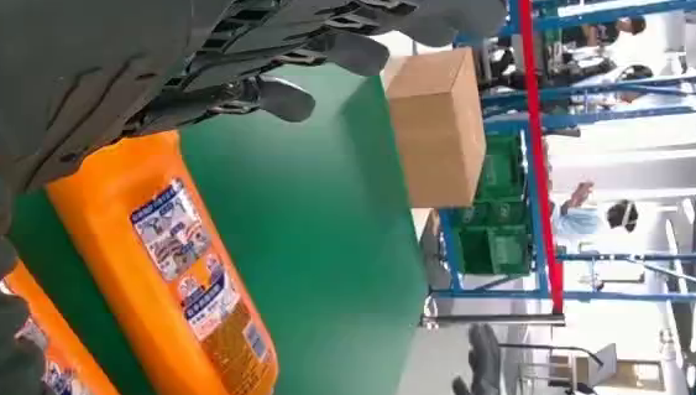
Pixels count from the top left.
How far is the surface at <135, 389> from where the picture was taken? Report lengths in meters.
About 0.355 m

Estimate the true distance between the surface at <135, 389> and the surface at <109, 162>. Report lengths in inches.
About 6.1 in

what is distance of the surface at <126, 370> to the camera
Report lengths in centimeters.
About 34.9 cm

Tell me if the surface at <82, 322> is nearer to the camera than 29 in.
Yep

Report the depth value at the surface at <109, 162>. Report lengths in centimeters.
About 30.1 cm

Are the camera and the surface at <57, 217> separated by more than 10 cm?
Yep

